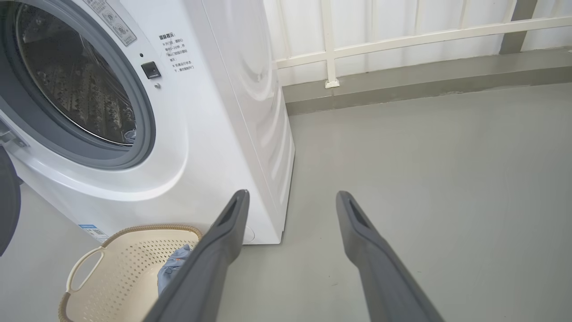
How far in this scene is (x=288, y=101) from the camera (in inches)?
43.40

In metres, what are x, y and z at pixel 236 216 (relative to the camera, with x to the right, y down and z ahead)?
(-0.018, 0.021, 0.084)

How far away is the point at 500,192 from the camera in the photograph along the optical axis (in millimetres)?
531

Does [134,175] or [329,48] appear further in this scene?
[329,48]

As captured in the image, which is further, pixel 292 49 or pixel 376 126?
pixel 292 49

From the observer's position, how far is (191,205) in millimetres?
477

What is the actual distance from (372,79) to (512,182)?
73.7 centimetres

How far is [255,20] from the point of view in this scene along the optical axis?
484 mm

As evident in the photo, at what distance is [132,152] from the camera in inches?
16.49

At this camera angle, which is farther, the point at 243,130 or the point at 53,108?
the point at 53,108

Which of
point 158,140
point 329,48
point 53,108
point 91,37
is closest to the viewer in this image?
point 91,37

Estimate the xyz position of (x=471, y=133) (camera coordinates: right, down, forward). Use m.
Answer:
(0.625, -0.086, 0.723)

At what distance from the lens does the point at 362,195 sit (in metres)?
0.625

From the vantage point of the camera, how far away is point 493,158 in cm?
61.9

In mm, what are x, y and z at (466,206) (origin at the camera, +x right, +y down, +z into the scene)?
(443, 114, 526)

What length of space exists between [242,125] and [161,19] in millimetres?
179

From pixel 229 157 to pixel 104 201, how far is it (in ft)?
1.196

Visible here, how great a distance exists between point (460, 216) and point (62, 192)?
941 mm

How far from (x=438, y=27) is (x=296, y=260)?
3.631ft

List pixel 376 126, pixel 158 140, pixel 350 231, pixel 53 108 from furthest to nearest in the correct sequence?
pixel 376 126
pixel 53 108
pixel 158 140
pixel 350 231

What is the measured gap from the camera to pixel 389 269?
2.62 inches

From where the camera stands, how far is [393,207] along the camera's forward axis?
57.3cm

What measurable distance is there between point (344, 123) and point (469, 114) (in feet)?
1.512
